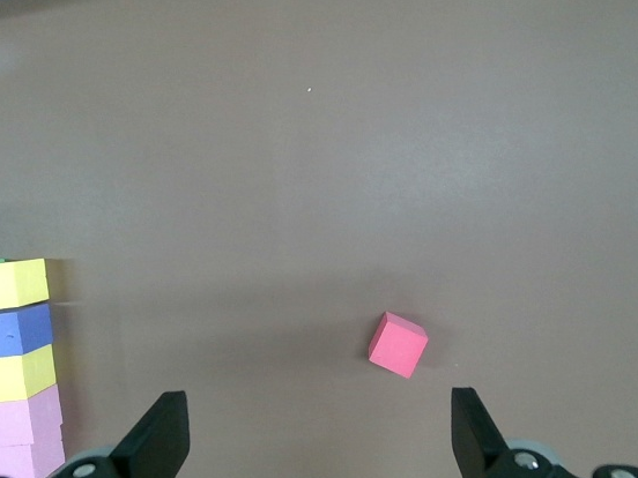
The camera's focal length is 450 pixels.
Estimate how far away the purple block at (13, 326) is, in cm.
62.0
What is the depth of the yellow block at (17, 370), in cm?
62.4
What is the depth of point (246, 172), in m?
0.644
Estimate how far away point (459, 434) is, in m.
0.143
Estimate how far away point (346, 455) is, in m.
0.658
